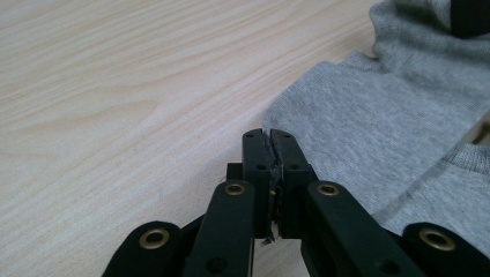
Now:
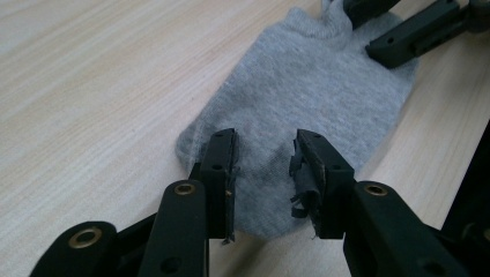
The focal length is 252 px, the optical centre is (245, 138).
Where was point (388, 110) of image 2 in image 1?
moved
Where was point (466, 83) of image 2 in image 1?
out of view
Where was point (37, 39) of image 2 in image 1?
[195, 105]
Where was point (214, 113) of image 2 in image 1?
moved
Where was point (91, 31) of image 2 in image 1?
[245, 103]
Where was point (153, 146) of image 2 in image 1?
hidden
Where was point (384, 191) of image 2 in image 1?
on the gripper
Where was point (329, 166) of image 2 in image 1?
on the gripper
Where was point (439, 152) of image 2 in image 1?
out of view
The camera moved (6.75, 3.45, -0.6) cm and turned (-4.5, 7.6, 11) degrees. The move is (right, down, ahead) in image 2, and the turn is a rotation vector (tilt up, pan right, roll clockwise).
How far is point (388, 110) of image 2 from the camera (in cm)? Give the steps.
Same point in image 1: it moved, so can't triangulate
Estimated depth ~ 13.5 cm
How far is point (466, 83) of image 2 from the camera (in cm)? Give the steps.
Same point in image 1: out of view, so can't triangulate
Estimated depth ~ 16.1 cm
